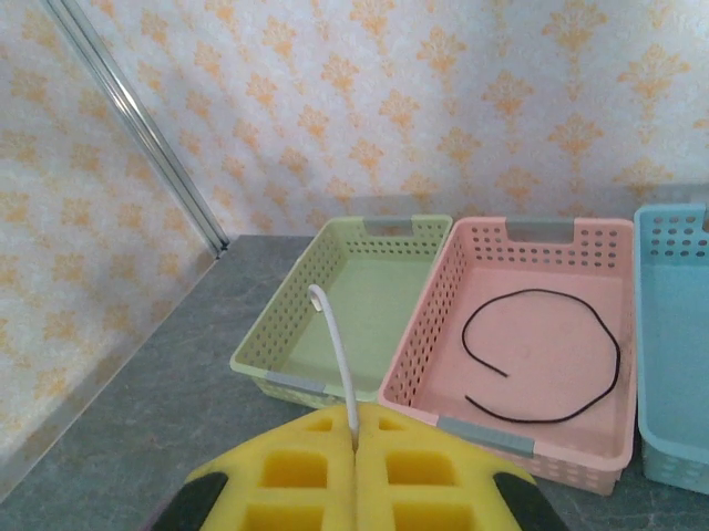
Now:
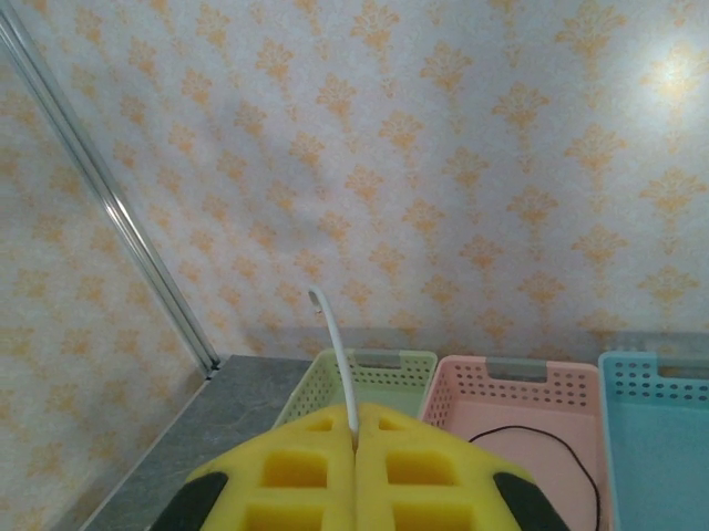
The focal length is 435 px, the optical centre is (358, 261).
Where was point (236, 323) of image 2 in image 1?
[242, 199]
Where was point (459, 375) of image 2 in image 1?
[475, 239]
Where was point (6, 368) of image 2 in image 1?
[5, 233]
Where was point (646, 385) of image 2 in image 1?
[687, 243]
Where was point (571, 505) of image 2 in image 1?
[588, 361]
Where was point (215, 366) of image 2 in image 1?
[224, 247]
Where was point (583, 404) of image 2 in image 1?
[611, 265]
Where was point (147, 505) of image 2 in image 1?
[160, 367]
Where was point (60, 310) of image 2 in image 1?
[55, 177]
